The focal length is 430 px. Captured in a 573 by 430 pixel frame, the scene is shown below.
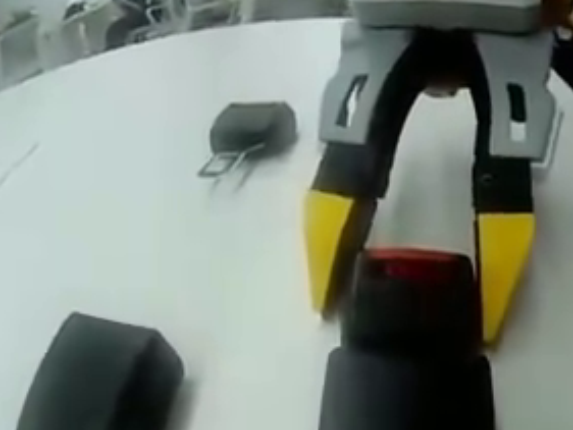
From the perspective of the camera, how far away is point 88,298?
21.2 cm

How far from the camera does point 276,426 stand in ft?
0.460

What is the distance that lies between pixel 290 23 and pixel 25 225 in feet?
1.884

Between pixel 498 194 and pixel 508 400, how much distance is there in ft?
0.260

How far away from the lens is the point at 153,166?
0.318m

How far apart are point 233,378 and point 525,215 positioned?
5.08 inches

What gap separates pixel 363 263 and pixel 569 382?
95 mm

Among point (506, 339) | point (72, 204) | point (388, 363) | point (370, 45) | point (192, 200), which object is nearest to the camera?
point (388, 363)

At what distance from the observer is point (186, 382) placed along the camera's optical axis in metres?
0.162

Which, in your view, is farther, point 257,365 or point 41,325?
point 41,325

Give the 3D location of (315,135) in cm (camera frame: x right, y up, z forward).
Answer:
(1.9, 5.9, 31.9)

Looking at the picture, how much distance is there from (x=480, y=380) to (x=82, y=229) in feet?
0.830

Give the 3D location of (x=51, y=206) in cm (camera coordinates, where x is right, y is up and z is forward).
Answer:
(-18.3, 1.8, 30.4)

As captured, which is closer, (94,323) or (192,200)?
(94,323)

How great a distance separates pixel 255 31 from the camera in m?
0.689

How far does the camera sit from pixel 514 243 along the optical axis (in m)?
0.146

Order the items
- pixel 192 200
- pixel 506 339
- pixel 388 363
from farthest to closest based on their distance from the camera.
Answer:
pixel 192 200 > pixel 506 339 > pixel 388 363

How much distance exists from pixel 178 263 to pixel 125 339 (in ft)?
0.256

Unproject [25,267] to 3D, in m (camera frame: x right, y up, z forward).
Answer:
(-0.173, -0.021, 0.248)

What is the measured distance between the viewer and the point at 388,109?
192 millimetres

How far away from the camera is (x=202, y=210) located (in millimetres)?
257

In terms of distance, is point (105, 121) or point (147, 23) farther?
point (147, 23)

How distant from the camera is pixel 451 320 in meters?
0.134
